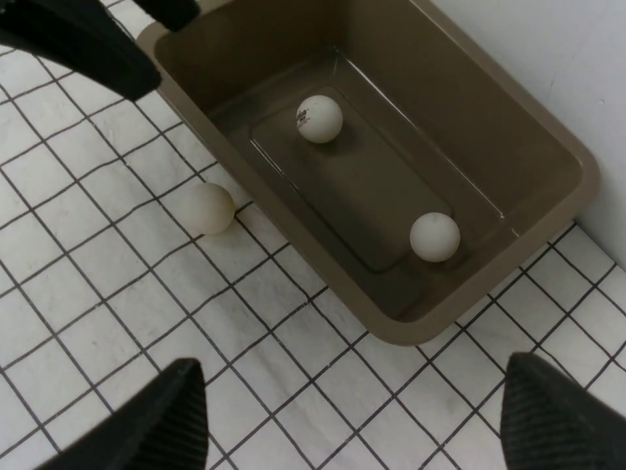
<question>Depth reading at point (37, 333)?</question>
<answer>Relative to the camera, point (37, 333) sits at a depth of 42.6 centimeters.</answer>
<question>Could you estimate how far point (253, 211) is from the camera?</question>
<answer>The z-distance from the camera to point (253, 211) is 48.9 centimeters.</answer>
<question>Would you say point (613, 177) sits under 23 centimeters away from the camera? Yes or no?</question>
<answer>No.</answer>
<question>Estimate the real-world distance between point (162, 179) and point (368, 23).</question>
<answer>Measured point to point, point (162, 179) and point (368, 23) are 22.9 centimeters apart.</answer>
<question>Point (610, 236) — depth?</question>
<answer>The camera is separated from point (610, 236) by 50.3 centimeters.</answer>
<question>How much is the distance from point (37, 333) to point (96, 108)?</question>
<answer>The distance of point (37, 333) from point (96, 108) is about 19.7 centimeters.</answer>
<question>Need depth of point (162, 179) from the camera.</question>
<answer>The camera depth at point (162, 179) is 49.0 centimeters.</answer>
